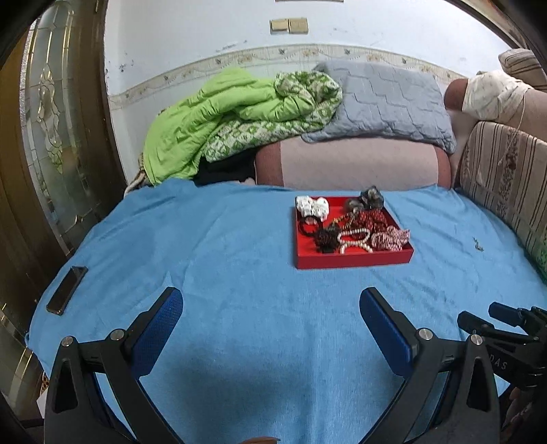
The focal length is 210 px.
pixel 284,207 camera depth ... 58.8 cm
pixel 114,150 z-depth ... 88.2 cm
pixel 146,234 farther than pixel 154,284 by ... 14.2 cm
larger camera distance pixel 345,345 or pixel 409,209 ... pixel 409,209
